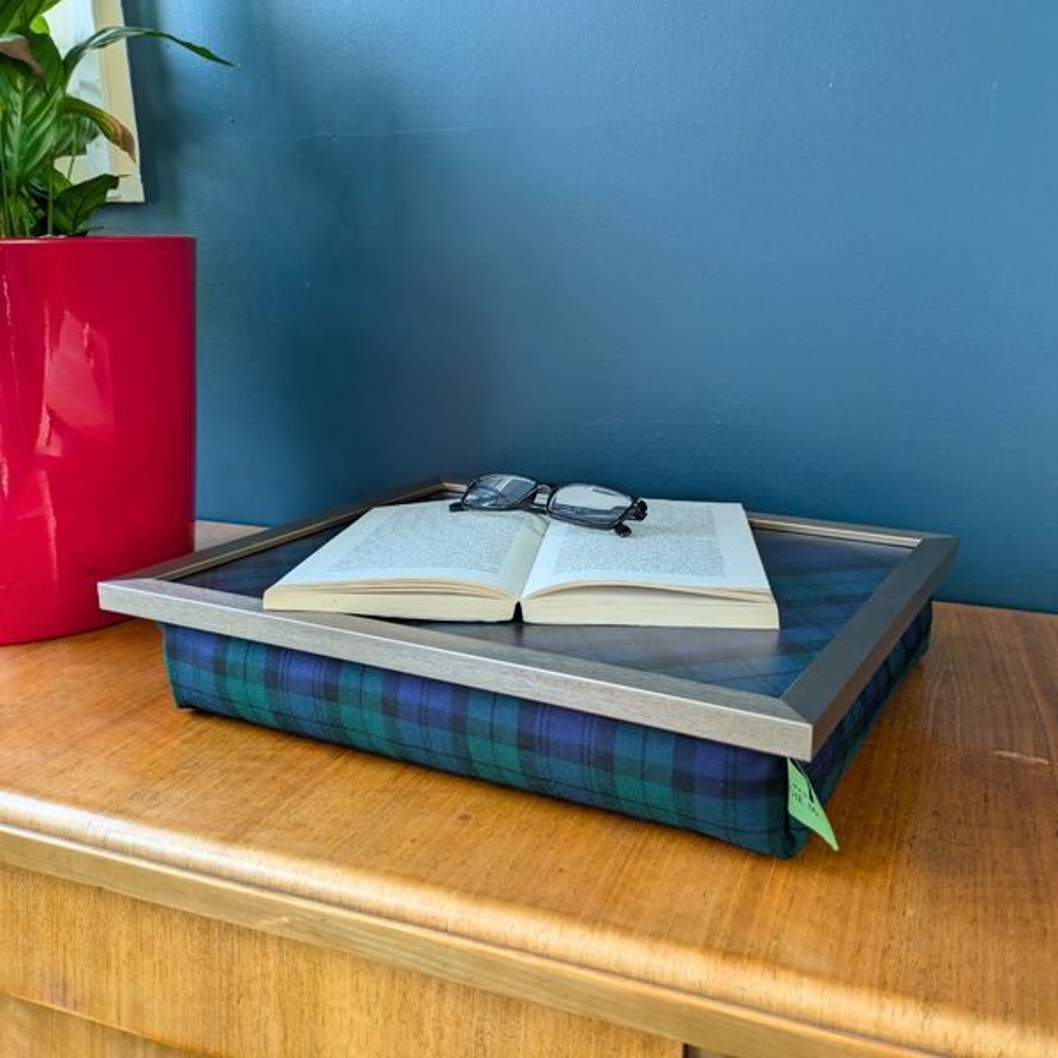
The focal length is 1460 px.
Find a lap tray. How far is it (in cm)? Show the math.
Position in the image: (573, 678)
Opposite edges: (101, 600), (898, 685)
Size in the image = √((898 - 101)² + (685 - 600)²) = 802 px
True size ≈ 41.1 cm
Distance = focal length × true size / size in the image = 1460 × 41.1 / 802 = 74.8 cm
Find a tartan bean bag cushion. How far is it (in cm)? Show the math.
Position in the image: (559, 730)
Opposite edges: (173, 693), (871, 720)
Size in the image = √((871 - 173)² + (720 - 693)²) = 699 px
True size ≈ 35.7 cm
Distance = focal length × true size / size in the image = 1460 × 35.7 / 699 = 74.6 cm
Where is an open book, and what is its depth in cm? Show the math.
Position in the image: (540, 570)
Opposite edges: (275, 584), (762, 570)
Size in the image = √((762 - 275)² + (584 - 570)²) = 487 px
True size ≈ 26.9 cm
Distance = focal length × true size / size in the image = 1460 × 26.9 / 487 = 80.6 cm
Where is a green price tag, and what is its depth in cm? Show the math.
Position in the image: (808, 804)
Opposite edges: (787, 760), (834, 850)
Size in the image = √((834 - 787)² + (850 - 760)²) = 102 px
True size ≈ 4.7 cm
Distance = focal length × true size / size in the image = 1460 × 4.7 / 102 = 67.3 cm
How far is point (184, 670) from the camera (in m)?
0.83
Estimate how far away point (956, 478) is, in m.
1.00
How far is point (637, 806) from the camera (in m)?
0.72
